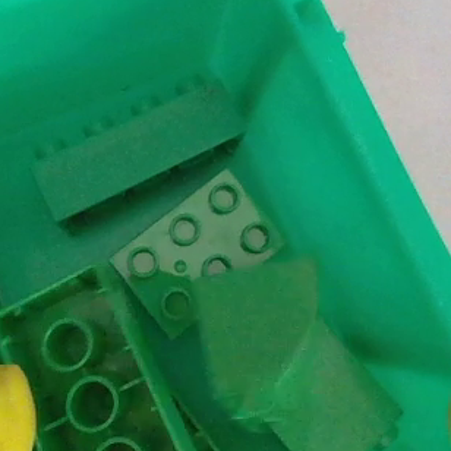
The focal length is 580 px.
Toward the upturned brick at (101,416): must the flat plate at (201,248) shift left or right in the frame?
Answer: Left
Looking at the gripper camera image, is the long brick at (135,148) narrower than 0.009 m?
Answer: No
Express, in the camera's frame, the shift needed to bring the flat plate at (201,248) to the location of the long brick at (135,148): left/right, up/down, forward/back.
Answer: Left by 0.019 m, up by 0.030 m, back by 0.005 m
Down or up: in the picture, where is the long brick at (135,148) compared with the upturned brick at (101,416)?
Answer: Up
